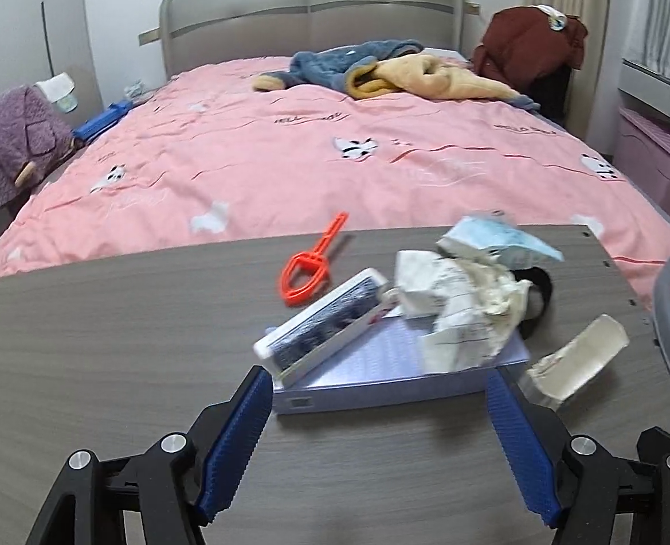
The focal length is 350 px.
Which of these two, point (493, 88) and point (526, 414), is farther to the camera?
point (493, 88)

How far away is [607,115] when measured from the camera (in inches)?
60.96

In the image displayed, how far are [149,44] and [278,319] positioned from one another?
8.395ft

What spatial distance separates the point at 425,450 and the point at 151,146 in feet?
3.01

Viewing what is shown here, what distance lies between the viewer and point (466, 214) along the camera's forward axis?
0.45m

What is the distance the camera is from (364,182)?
0.53 metres

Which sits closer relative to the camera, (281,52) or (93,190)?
(93,190)

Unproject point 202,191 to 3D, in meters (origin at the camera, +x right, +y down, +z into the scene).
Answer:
(-0.215, -0.131, 0.532)

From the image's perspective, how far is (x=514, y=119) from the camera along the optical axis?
84.0cm

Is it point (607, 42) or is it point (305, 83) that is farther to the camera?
point (607, 42)

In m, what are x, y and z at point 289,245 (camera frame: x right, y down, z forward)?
(-0.041, -0.024, 0.313)

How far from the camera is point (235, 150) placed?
25.58 inches

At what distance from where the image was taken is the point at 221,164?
0.61 m

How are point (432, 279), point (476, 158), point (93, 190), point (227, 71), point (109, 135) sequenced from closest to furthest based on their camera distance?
point (432, 279) → point (476, 158) → point (93, 190) → point (109, 135) → point (227, 71)

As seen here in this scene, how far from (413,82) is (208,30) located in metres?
1.58

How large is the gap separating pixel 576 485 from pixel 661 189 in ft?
6.54

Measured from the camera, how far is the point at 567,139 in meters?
0.74

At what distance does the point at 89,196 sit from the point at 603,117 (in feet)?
8.19

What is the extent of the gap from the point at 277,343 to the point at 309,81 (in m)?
1.13

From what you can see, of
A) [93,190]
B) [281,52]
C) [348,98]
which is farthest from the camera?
[281,52]

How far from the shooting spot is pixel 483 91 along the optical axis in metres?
0.94

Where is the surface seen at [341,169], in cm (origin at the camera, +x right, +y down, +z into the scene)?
(0.9, -16.6, 55.5)

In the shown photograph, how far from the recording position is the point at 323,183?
20.03 inches
